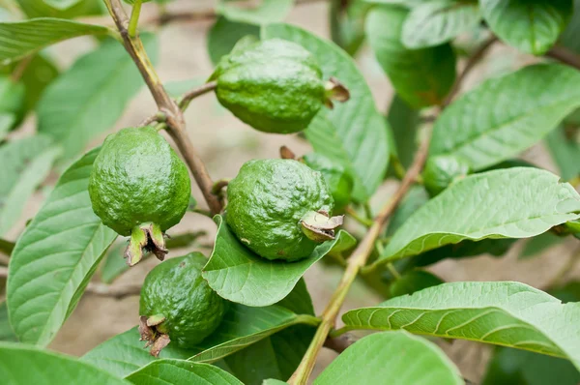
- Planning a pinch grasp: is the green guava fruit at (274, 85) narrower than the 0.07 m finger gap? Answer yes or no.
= Yes.
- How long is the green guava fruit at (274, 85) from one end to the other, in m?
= 0.061
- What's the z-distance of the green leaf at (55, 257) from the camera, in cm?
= 38.7
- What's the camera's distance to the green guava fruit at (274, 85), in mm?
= 375
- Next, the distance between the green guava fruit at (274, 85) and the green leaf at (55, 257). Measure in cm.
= 12.6
